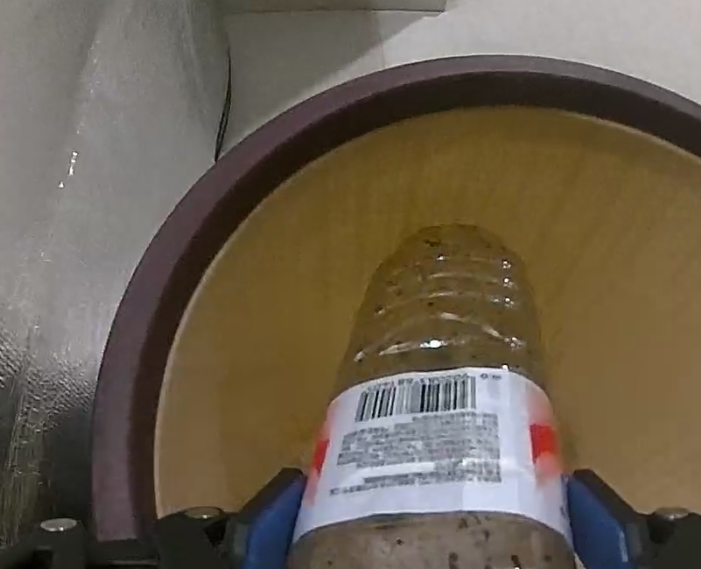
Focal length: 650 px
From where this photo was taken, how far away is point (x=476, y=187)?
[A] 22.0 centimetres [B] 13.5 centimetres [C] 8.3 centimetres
[A] 22.0 centimetres
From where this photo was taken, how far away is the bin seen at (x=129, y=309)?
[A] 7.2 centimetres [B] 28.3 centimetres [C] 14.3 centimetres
[C] 14.3 centimetres
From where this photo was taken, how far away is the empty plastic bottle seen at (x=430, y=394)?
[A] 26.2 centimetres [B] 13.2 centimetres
[B] 13.2 centimetres
